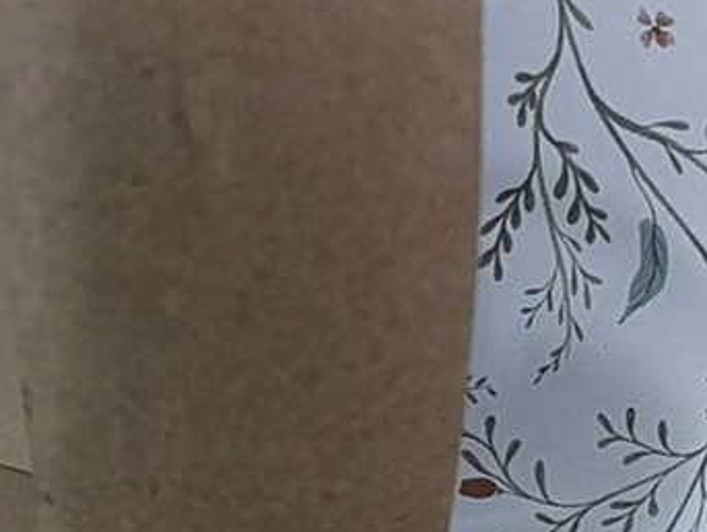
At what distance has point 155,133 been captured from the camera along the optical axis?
0.128 feet

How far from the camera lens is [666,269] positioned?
6.97 inches

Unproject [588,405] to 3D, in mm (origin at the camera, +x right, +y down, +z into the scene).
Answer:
(66, 39, 188)

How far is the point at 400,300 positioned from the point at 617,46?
14.9 centimetres

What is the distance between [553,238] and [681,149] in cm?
4.2

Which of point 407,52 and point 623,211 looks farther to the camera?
point 623,211

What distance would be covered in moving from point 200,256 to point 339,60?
14 mm

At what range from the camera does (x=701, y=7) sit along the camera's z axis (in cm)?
16.0

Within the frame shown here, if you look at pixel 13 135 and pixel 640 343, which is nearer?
pixel 13 135

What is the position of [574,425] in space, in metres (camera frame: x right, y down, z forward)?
(0.063, 0.045, 0.190)

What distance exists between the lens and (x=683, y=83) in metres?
0.166

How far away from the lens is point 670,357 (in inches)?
7.18

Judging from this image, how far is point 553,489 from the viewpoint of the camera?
0.640 ft

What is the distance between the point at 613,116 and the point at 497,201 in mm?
37

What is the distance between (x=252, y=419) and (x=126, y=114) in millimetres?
21

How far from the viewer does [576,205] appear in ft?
0.577

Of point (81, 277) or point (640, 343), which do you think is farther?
point (640, 343)

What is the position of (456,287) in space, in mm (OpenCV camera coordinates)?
(7, 1, 45)

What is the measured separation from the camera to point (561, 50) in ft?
0.549

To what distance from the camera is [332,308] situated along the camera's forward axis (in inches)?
1.71

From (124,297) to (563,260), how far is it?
0.508 ft
